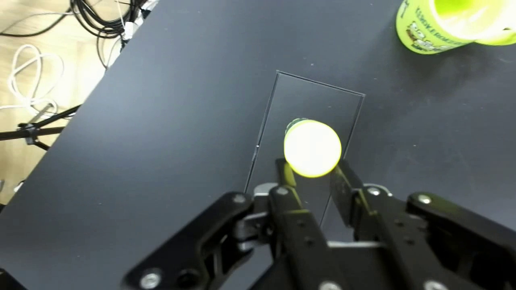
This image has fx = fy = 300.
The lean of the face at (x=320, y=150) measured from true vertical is 74°.
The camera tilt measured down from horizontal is 80°.
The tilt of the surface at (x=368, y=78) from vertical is 90°.
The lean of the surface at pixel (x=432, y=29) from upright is 1°.
